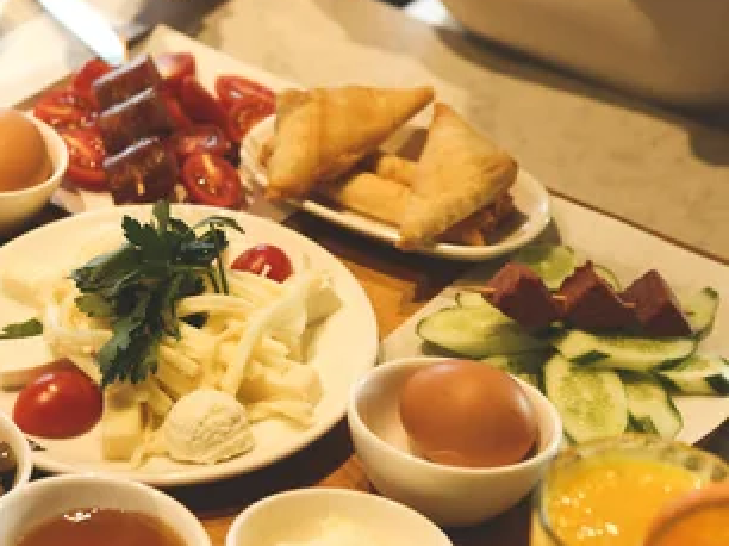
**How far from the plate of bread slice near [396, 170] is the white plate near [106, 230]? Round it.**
Approximately 15 centimetres.

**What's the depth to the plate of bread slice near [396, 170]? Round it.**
Approximately 122 centimetres.

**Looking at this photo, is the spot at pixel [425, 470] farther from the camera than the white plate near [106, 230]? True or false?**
False.

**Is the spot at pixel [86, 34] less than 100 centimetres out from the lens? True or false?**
False.

